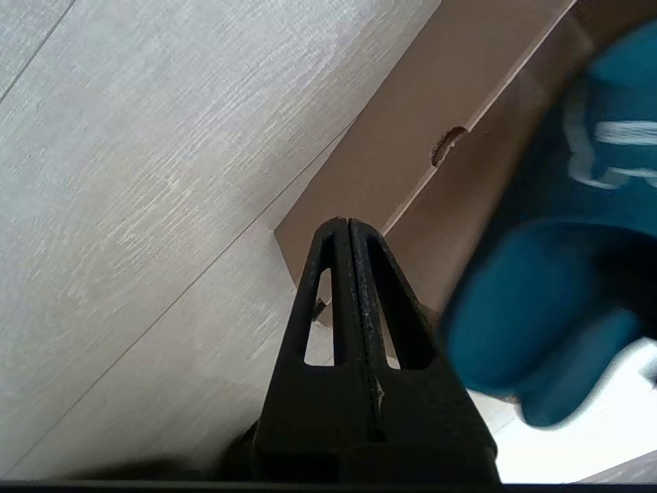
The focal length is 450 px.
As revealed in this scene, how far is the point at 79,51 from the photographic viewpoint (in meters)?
0.281

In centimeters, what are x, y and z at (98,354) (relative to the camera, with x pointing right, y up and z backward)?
(-21.8, -10.2, -40.6)

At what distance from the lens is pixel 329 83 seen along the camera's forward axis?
33.8 centimetres

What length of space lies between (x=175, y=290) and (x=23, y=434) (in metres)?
0.234

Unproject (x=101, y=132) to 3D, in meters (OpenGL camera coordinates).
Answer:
(-0.163, 0.082, -0.309)

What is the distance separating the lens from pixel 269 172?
36.2 centimetres

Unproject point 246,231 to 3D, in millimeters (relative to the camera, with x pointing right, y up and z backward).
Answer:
(-72, 13, -384)

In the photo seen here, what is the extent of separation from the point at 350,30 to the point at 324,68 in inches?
1.24

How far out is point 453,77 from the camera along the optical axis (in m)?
0.290

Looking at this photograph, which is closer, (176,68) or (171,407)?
(176,68)

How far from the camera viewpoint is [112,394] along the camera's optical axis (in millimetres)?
438

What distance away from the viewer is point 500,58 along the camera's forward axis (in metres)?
0.262

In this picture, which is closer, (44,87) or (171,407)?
(44,87)

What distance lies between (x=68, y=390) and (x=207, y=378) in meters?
0.135

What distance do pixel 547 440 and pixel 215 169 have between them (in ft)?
2.213

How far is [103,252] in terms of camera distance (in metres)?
0.355

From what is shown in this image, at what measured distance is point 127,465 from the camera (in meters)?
0.505

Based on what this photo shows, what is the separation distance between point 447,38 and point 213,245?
0.242 m

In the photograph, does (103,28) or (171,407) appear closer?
(103,28)

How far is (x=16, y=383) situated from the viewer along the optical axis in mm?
397

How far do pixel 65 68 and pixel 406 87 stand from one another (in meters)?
0.233
